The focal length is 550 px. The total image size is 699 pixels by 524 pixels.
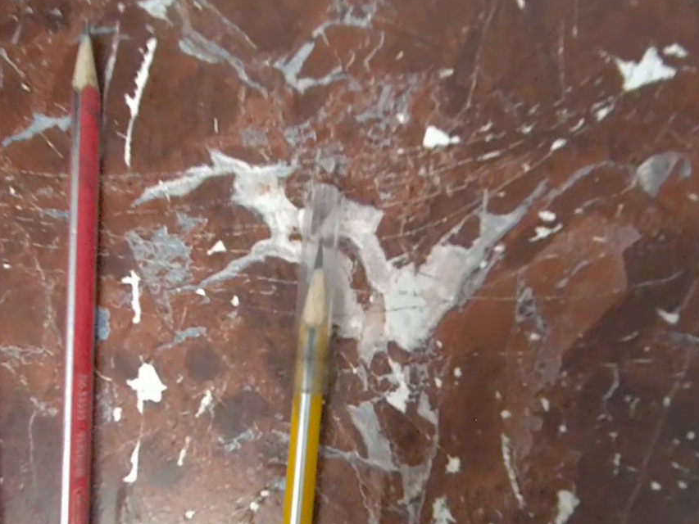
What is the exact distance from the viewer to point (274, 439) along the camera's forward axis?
13.6cm

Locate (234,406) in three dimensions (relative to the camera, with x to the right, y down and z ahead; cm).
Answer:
(-3.0, 3.5, 13.8)

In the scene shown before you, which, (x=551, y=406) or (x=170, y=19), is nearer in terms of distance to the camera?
(x=551, y=406)

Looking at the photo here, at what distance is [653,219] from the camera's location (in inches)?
5.37

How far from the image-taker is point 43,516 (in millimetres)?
139

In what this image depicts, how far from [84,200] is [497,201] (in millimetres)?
105

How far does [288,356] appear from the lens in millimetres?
139

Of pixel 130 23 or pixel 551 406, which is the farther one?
pixel 130 23

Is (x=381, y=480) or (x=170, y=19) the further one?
(x=170, y=19)

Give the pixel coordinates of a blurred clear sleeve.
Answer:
[321, 219]

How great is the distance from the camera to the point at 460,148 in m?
0.143

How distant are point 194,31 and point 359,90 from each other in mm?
47

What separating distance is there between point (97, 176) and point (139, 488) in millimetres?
78

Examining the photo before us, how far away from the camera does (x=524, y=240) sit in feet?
0.454

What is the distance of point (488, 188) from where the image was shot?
141 millimetres

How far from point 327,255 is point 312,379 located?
1.17 inches

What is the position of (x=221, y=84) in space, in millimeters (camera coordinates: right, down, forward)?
(-34, -42, 150)

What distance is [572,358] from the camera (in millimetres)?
133
